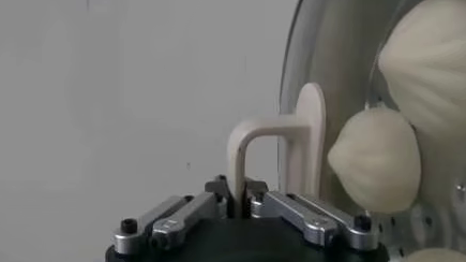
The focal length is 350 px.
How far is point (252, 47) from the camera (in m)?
0.489
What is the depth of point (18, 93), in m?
0.496
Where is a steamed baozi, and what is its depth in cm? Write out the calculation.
Position in the image: (374, 156)
Edge pixels: (353, 117), (407, 207)
Span in pixels = sqrt((407 - 353)^2 + (207 - 117)^2) = 105 px
Physical span: about 7.1 cm
Depth = focal length * physical span / span in pixels = 350 * 7.1 / 105 = 23.7 cm
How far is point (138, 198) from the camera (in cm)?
51.8
